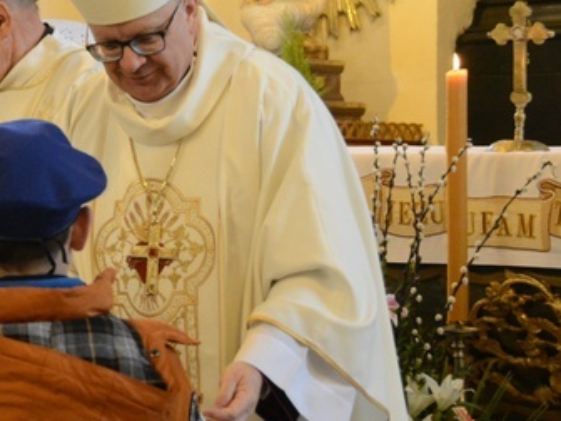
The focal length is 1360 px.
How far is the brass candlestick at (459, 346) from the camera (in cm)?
301.6
